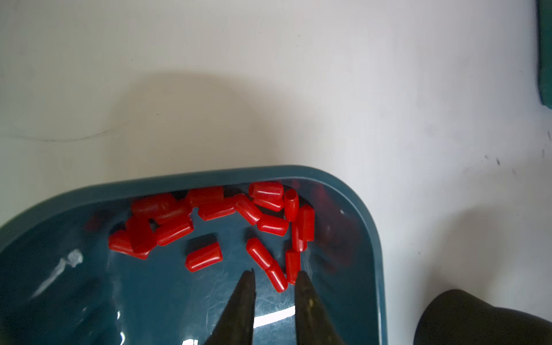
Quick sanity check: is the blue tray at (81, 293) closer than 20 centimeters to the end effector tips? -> yes
